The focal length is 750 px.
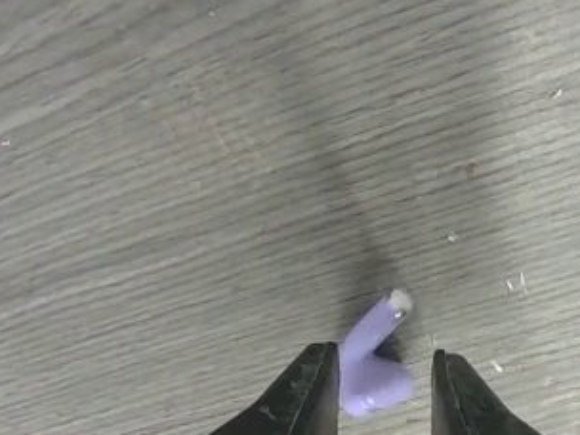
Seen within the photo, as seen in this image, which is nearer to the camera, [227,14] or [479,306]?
[227,14]

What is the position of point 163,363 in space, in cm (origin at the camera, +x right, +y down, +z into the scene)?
(-2.8, 3.3, 17.3)

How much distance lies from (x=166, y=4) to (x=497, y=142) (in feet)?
0.207

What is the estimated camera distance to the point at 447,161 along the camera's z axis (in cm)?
14.1

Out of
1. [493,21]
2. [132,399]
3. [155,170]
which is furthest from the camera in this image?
[132,399]

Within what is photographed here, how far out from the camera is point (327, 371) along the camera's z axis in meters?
0.129

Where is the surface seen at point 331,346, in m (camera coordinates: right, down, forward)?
(0.008, 0.025, 0.146)

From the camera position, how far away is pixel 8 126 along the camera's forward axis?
0.149m

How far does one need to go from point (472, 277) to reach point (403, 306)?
0.052 feet

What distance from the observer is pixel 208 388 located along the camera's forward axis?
175mm

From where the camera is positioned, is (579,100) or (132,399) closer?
(579,100)

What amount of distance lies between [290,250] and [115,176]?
37 millimetres

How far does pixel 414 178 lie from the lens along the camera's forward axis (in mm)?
143

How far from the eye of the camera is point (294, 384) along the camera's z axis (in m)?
0.118

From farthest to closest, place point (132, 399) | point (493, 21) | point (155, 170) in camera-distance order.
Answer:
point (132, 399), point (155, 170), point (493, 21)

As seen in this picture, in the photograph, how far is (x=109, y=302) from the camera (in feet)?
0.547

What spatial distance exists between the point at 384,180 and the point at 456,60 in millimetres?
27

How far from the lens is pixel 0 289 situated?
0.553 feet

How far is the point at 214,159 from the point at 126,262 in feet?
0.103

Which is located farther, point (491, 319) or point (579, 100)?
point (491, 319)

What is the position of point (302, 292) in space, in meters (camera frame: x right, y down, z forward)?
(0.003, 0.016, 0.159)

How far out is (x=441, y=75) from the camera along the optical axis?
13.3 centimetres

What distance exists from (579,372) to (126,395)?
105 mm
